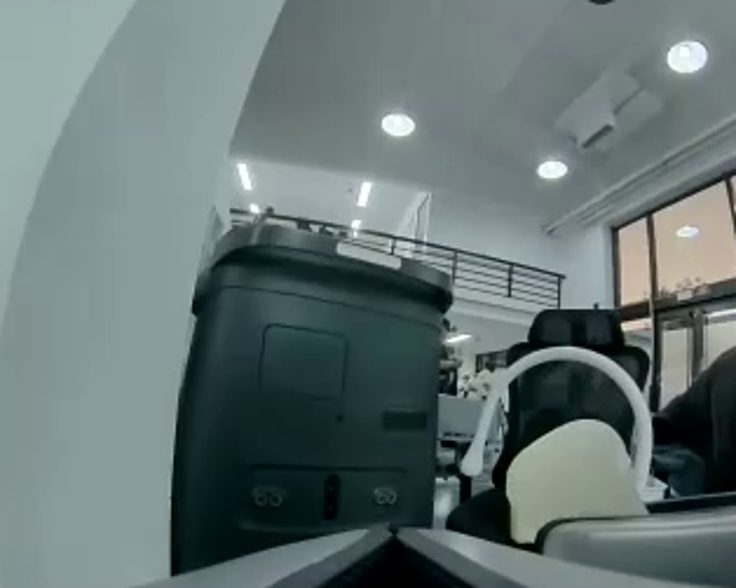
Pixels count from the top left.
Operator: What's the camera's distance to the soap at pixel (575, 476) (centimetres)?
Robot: ~10.1 centimetres
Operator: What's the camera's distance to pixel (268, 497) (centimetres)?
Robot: ~52.3 centimetres
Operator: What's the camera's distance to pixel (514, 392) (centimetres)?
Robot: ~117.8 centimetres
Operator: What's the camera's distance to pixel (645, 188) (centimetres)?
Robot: ~475.3 centimetres
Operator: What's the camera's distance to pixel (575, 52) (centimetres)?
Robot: ~381.8 centimetres
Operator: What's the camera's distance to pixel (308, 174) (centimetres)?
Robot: ~627.8 centimetres
